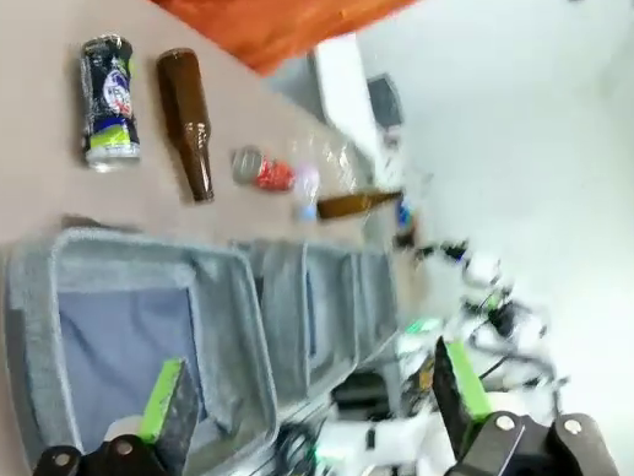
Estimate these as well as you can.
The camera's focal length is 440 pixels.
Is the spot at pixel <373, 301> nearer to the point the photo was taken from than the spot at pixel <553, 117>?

yes

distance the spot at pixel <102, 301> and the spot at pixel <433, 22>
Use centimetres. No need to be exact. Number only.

275

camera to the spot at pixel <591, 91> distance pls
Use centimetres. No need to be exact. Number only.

318

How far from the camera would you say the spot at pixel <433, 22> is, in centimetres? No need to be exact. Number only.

253

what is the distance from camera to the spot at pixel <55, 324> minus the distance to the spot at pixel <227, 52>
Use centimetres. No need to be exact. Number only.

-47

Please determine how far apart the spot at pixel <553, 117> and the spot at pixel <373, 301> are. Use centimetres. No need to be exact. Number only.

310

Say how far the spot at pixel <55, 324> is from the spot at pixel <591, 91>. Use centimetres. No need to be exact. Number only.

410

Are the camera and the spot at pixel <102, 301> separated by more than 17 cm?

yes

